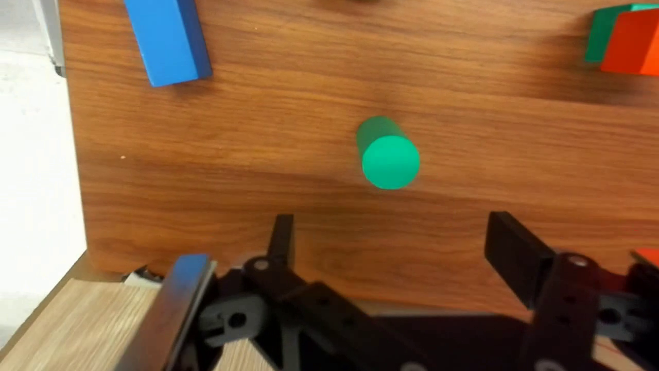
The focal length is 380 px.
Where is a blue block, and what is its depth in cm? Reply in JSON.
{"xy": [167, 41], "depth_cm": 20.6}
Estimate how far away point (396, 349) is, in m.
0.073
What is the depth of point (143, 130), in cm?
25.4
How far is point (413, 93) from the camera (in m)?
0.239
